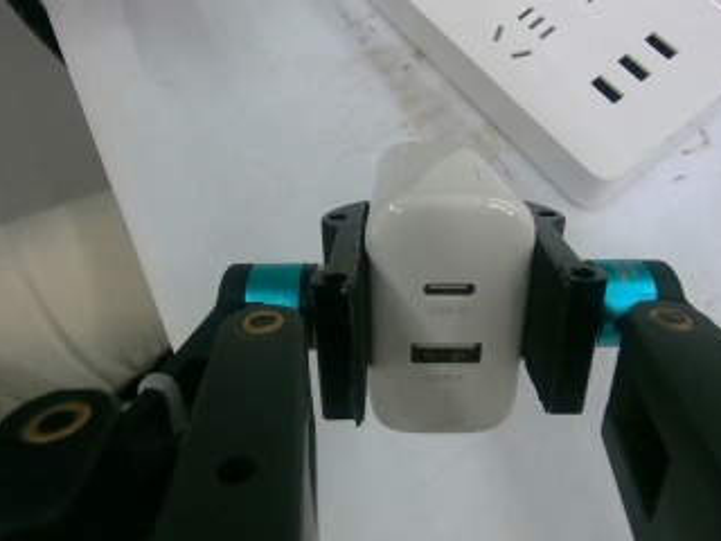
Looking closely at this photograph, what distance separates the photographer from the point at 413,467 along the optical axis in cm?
19.0

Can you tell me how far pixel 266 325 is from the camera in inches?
2.99

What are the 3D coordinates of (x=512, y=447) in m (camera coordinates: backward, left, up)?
(-0.184, -0.059, -0.068)

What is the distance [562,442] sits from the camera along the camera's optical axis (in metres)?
0.181

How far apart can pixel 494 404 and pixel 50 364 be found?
370 mm

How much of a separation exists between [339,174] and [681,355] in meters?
0.178

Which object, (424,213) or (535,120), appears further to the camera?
(535,120)

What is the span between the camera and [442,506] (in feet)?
0.604

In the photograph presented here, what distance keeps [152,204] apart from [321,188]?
8.3cm

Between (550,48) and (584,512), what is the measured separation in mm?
178

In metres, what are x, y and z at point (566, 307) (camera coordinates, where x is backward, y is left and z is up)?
(-0.080, -0.035, -0.006)

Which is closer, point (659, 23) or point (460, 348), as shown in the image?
point (460, 348)

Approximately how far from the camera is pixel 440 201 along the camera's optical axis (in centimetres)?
8.9

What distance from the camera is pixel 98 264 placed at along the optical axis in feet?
1.186

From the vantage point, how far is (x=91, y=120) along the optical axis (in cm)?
26.0

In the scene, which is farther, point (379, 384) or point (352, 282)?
point (379, 384)

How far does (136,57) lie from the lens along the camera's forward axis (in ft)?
0.867
